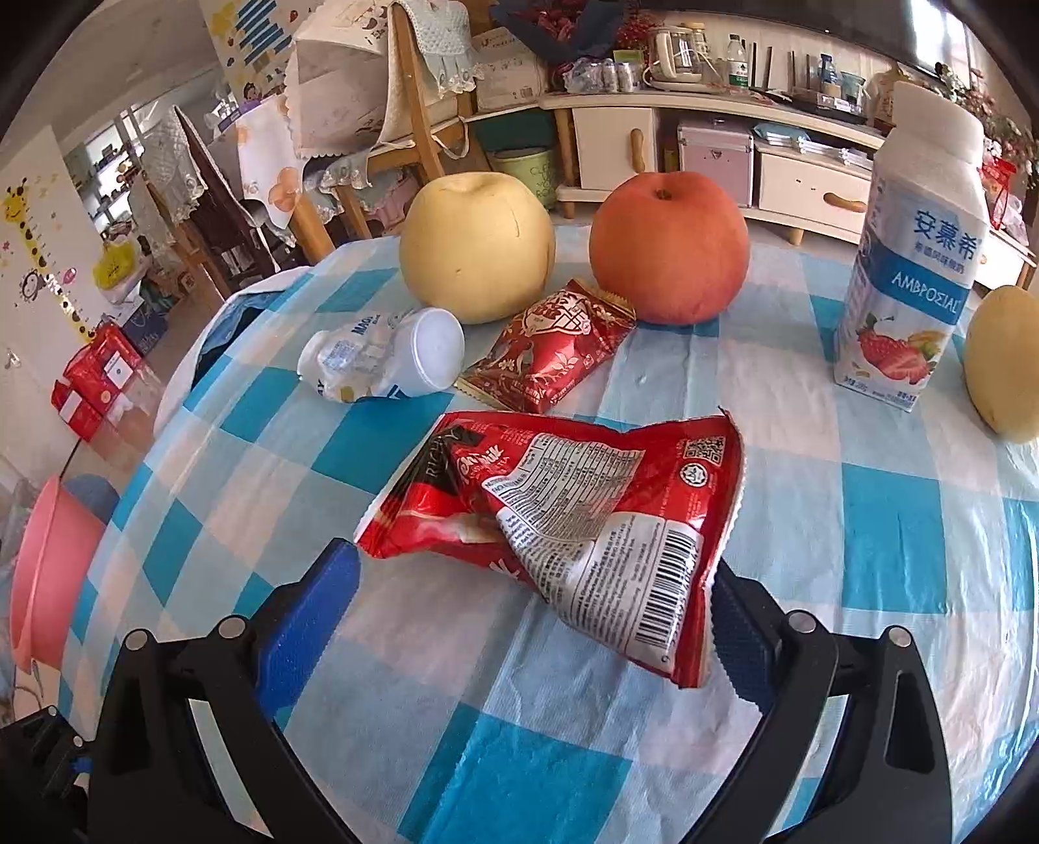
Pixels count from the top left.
(1) Tell me the distance from the camera to the white bottle. Answer in metres. Answer in a sentence.
Solution: The camera's distance to the white bottle comes out to 0.169 m.
(2) Q: distance between the yellow pear at (478, 247) and the small red packet at (549, 354)? Answer in metres. Answer in a sentence.
Solution: Measured point to point, the yellow pear and the small red packet are 0.058 m apart.
(3) Quick question, how long is the small red packet? Answer in metres. Answer in a sentence.
Solution: The estimate for the length of the small red packet is 0.069 m.
(4) In this image, which is closer: the crumpled red snack wrapper or the red apple? Answer in a sentence.
Solution: Checking the crumpled red snack wrapper against the red apple, the one with less depth is the crumpled red snack wrapper.
